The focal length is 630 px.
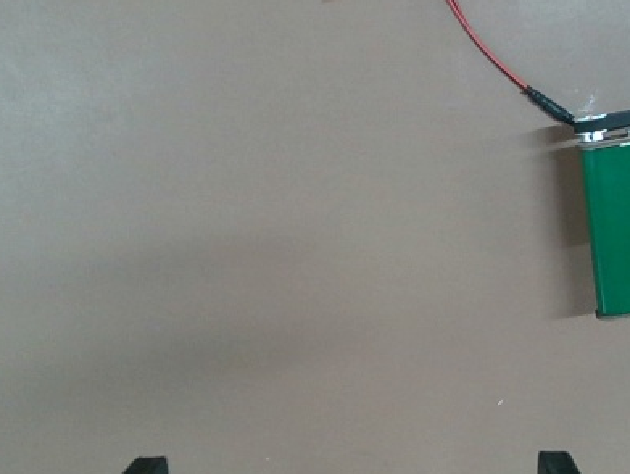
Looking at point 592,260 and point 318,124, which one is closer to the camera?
point 592,260

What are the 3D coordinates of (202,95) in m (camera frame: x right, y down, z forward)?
(-0.101, -0.129, 0.589)

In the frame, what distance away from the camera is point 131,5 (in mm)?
578

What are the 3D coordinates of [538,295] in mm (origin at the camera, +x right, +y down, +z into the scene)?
(222, 58, 596)

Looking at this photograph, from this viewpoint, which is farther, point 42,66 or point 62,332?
point 62,332

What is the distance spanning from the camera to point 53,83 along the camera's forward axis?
23.67 inches

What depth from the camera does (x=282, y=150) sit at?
592mm

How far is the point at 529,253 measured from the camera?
0.588m

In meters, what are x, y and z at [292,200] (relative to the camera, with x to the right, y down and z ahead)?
(-0.020, -0.035, 0.602)

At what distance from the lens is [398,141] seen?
0.578 meters

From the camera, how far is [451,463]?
0.645 metres

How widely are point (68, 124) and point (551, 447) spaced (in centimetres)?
57.5

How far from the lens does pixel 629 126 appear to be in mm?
499

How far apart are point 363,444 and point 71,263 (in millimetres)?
342

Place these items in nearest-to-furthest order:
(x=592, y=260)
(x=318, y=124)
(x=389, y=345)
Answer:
(x=592, y=260)
(x=318, y=124)
(x=389, y=345)

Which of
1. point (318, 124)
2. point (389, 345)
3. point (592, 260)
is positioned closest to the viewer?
point (592, 260)

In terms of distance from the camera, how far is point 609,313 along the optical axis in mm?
523

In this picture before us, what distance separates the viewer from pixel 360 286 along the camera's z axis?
2.011 ft

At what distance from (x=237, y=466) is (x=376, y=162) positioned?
35.1 centimetres

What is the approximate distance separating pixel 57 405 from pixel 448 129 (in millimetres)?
482

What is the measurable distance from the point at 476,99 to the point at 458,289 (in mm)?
184

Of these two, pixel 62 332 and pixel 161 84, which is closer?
pixel 161 84

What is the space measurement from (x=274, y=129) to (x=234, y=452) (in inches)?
13.23
